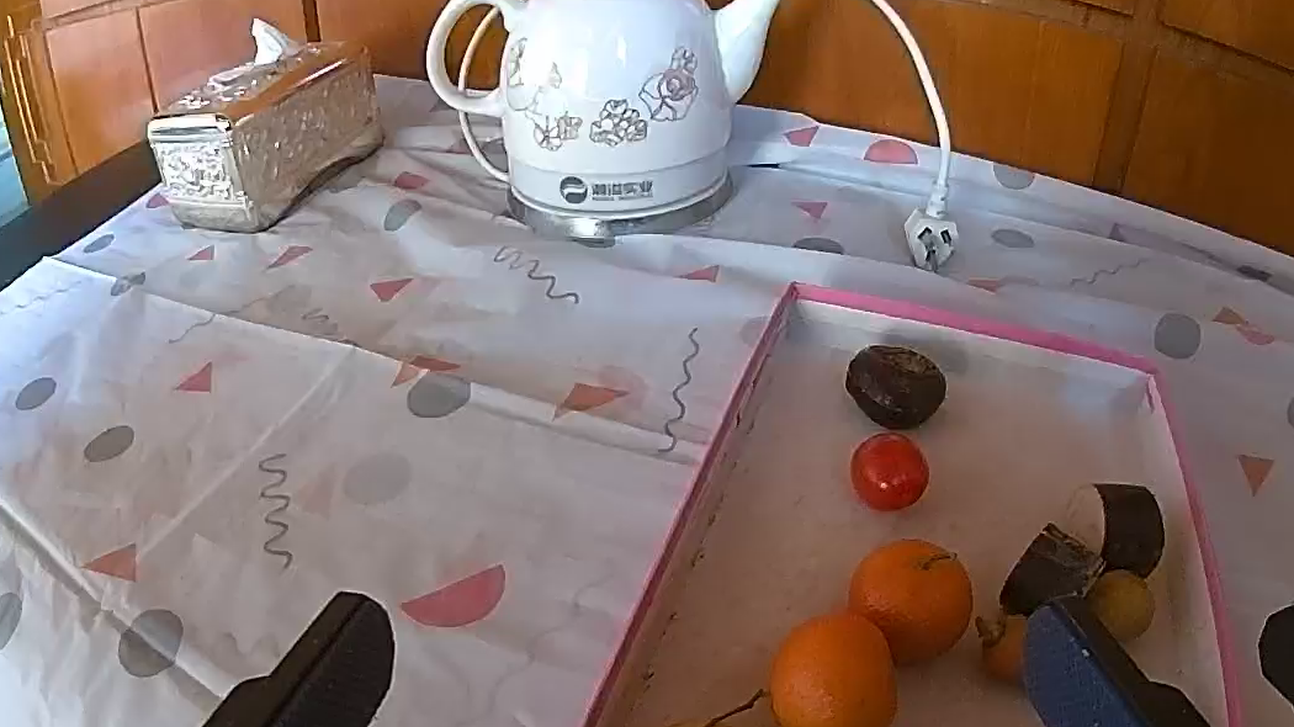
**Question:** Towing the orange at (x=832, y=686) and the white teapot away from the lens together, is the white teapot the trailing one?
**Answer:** no

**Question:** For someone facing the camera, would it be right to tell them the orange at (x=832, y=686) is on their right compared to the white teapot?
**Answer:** no

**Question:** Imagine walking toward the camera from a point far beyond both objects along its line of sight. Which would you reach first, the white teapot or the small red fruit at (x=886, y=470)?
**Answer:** the white teapot

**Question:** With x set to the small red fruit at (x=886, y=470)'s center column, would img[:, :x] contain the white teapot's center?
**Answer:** yes

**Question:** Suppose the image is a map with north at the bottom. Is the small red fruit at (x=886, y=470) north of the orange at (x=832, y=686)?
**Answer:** no

